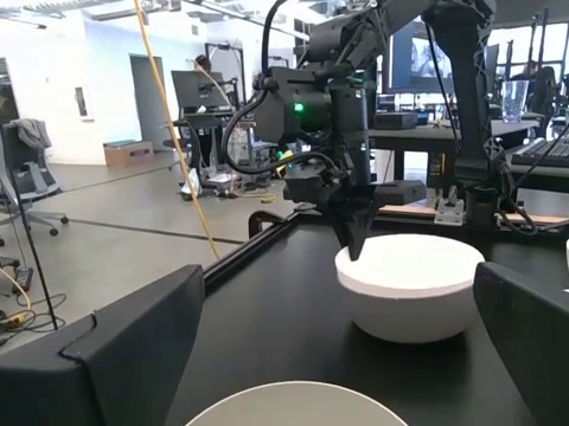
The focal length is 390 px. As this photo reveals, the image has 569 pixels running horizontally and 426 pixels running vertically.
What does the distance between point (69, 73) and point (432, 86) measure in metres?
6.161

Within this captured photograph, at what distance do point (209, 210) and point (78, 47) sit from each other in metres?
3.671

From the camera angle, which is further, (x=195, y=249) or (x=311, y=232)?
(x=195, y=249)

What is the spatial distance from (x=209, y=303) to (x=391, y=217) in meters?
0.459

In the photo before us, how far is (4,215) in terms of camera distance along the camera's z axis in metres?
3.687

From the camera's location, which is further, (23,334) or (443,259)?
(23,334)

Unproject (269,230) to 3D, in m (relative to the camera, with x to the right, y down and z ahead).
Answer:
(-0.028, 0.034, 0.753)

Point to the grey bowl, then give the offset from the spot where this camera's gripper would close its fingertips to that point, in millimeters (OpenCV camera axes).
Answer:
[298,401], offset (-7, 115, 162)

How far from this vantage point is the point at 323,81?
16.29 inches

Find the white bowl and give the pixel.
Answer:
(410,284)

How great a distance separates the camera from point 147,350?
0.077 metres

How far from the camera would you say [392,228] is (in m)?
0.750

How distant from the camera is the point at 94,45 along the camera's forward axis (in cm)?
587.8

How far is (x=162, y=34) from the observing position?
5.533m

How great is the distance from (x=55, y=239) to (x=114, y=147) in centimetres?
306.8

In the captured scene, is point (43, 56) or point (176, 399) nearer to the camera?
point (176, 399)

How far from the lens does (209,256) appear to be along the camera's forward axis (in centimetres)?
296.1

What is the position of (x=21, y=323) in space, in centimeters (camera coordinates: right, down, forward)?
(-141.7, 60.0, 213.4)

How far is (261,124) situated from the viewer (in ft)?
1.365
